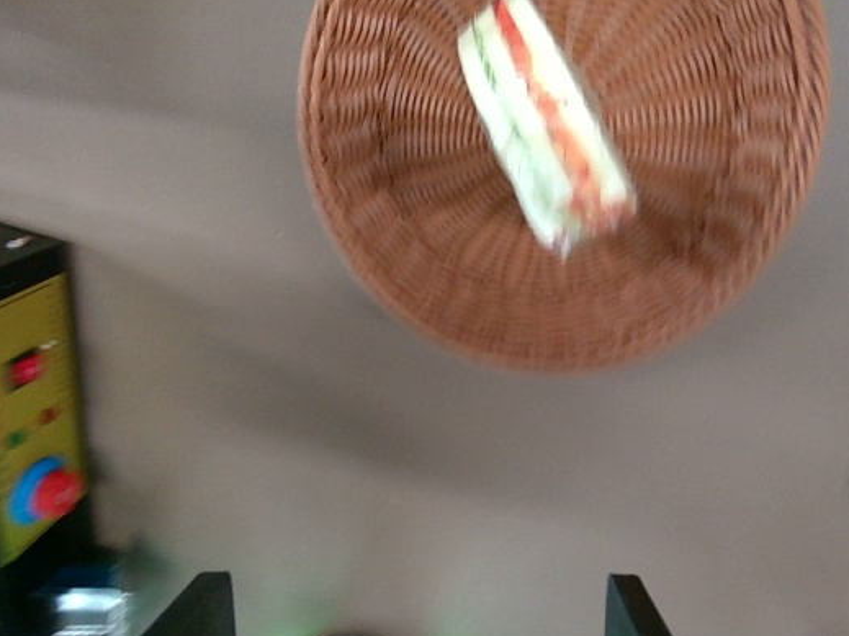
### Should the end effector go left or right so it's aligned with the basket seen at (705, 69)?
From what I can see, right.

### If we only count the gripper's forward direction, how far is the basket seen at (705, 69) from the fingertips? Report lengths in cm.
Close to 23.7 cm.

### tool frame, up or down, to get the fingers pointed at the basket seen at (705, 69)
Go up.

